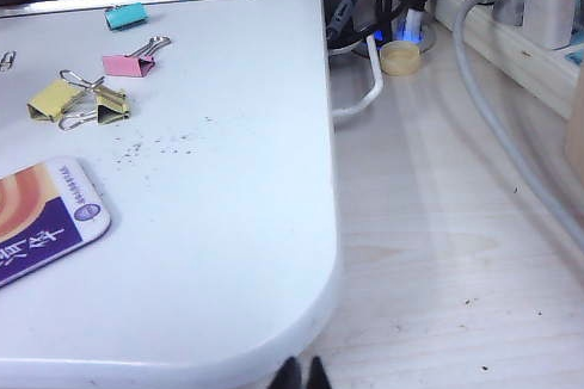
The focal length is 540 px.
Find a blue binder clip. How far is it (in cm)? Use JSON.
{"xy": [121, 17], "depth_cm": 37.9}
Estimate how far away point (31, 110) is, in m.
0.300
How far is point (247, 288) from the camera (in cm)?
19.7
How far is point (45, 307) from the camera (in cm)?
19.7
